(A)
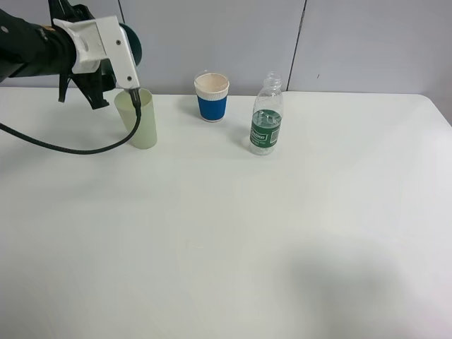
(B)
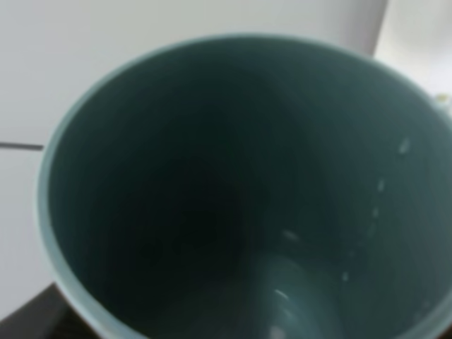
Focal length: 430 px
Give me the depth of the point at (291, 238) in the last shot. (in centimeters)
15.0cm
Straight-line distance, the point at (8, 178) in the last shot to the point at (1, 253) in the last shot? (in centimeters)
5.6cm
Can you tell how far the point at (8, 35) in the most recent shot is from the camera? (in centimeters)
39.0cm
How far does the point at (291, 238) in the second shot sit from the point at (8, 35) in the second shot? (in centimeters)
35.8cm
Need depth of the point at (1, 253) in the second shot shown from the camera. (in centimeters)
30.6cm
